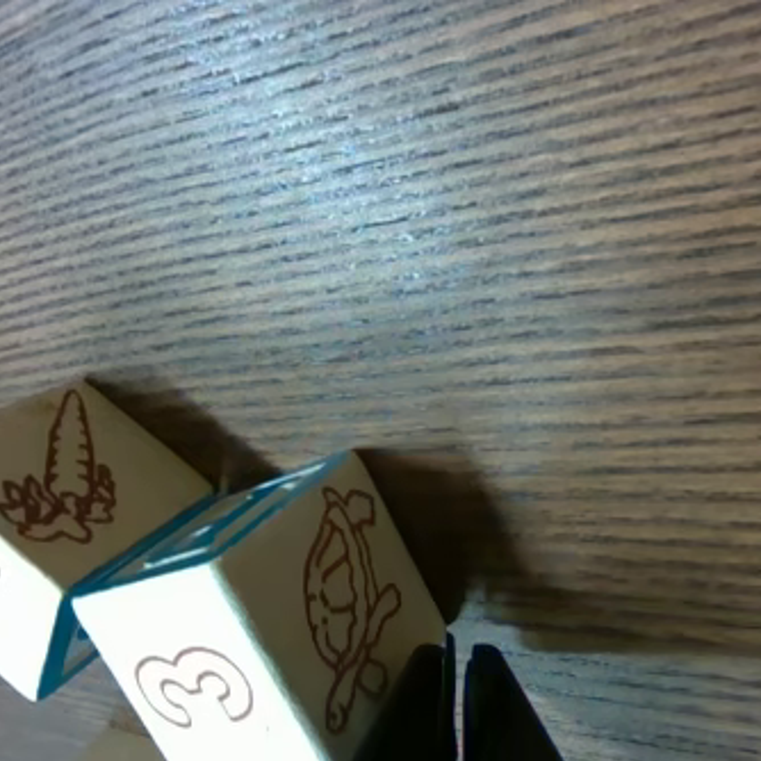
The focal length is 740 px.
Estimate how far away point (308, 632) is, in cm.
8.3
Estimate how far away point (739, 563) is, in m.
0.084
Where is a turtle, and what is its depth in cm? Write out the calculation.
Location: (352, 604)
Edge pixels: (343, 493), (360, 689)
Size in the image = sqrt((360 - 343)^2 + (689 - 493)^2) = 197 px
Physical size: about 2.3 cm
Depth = focal length * physical size / size in the image = 740 * 2.3 / 197 = 8.6 cm
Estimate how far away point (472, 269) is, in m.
0.084
